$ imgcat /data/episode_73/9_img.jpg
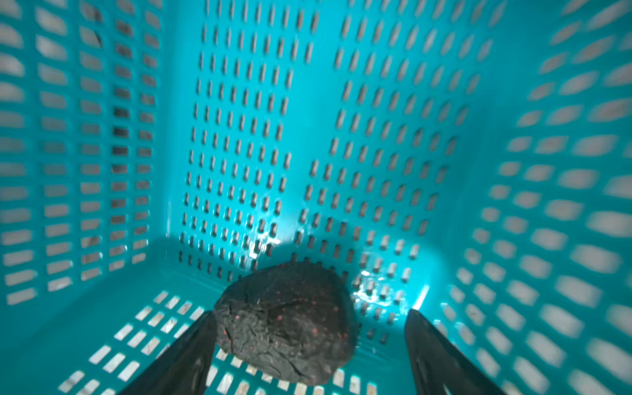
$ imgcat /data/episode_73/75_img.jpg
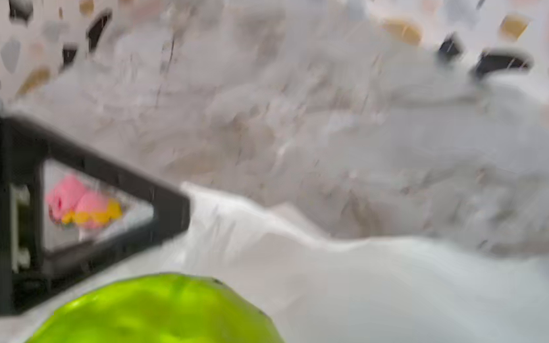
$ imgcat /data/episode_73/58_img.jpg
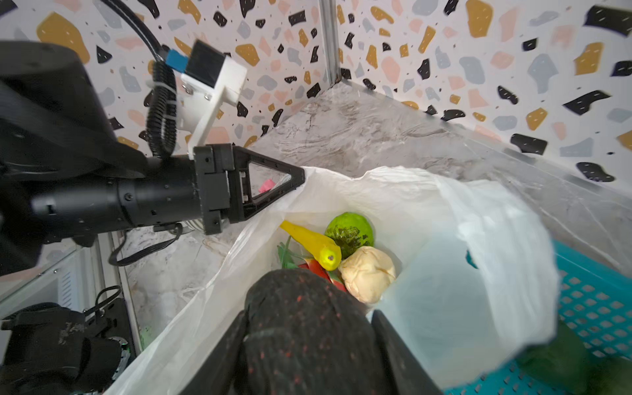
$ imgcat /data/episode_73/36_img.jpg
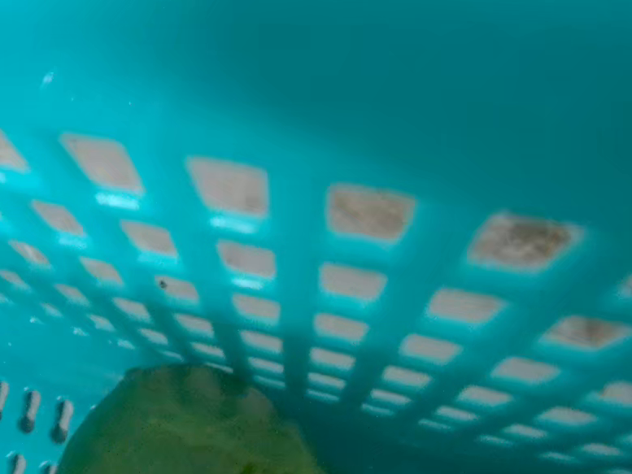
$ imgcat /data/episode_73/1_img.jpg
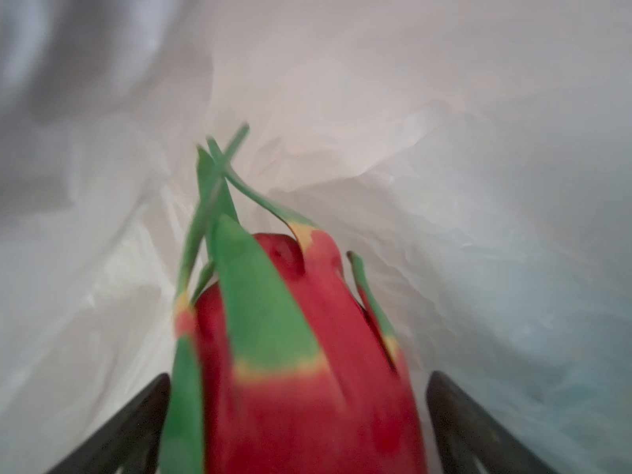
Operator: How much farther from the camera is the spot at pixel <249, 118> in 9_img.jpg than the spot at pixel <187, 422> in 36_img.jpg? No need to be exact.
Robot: 6 cm
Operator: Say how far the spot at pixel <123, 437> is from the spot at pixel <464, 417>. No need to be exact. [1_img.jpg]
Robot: 9 cm
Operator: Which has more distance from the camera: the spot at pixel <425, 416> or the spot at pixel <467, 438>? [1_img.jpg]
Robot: The spot at pixel <425, 416>
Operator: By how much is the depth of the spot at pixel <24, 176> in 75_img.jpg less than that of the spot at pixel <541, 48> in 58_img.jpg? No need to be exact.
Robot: 22 cm
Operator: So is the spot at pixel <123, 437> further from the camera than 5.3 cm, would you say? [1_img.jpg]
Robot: Yes
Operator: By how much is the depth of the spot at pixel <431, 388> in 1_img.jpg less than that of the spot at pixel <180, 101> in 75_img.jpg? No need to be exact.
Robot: 40 cm
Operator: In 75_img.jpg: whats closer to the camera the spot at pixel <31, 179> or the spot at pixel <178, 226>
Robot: The spot at pixel <31, 179>
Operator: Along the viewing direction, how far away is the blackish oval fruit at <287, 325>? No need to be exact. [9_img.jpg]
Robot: 11 cm
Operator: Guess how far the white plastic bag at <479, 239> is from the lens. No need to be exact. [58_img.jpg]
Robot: 12 cm
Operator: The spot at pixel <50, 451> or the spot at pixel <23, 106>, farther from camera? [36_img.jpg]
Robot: The spot at pixel <50, 451>
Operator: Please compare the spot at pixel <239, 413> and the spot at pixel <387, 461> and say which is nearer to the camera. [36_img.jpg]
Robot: The spot at pixel <239, 413>
